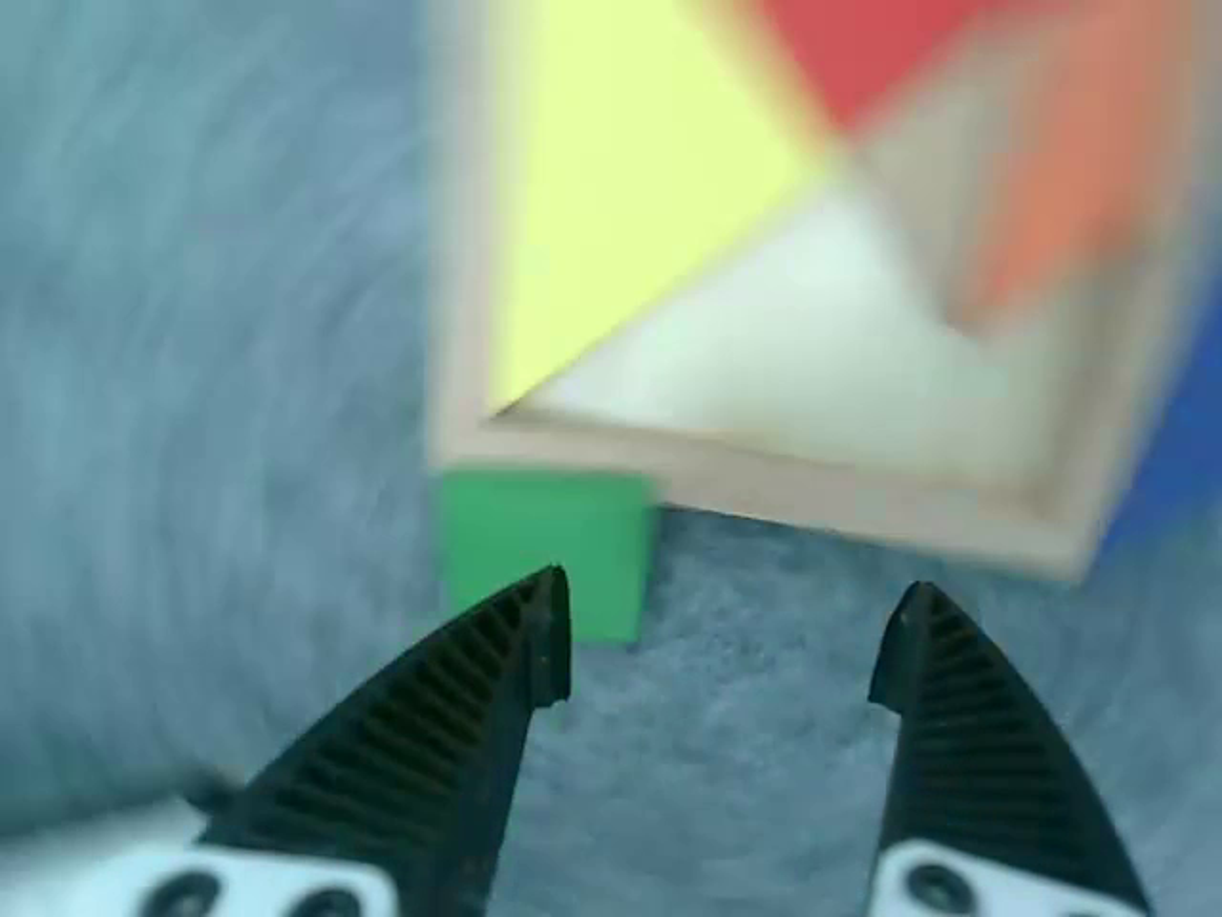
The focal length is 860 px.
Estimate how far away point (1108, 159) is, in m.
0.14
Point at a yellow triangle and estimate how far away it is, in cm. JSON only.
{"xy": [611, 172], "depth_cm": 14.3}
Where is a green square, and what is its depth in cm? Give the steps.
Location: (545, 545)
Edges: (438, 549), (650, 560)
Apparent size = √((650 − 438)² + (560 − 549)²) = 212 px
Actual size ≈ 3.8 cm
Distance from the camera = focal length × actual size / apparent size = 860 × 3.8 / 212 = 15.4 cm
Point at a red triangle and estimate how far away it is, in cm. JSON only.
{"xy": [879, 48], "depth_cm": 13.8}
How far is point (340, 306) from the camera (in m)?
0.15
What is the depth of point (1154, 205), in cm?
14.7
